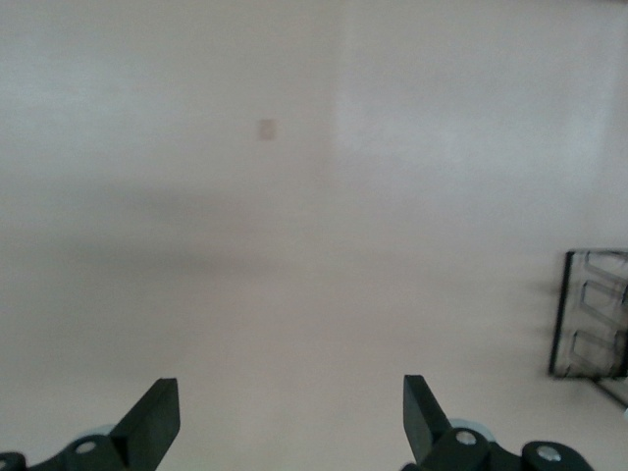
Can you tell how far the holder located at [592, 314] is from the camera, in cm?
62.9cm, roughly.
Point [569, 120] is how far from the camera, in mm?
Looks like 566mm.
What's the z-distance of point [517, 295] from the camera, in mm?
Its depth is about 620mm.
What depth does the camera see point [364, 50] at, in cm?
Depth: 53.8cm.
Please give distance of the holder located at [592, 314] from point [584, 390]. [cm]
It comes to 14.2cm.
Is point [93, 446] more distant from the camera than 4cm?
yes
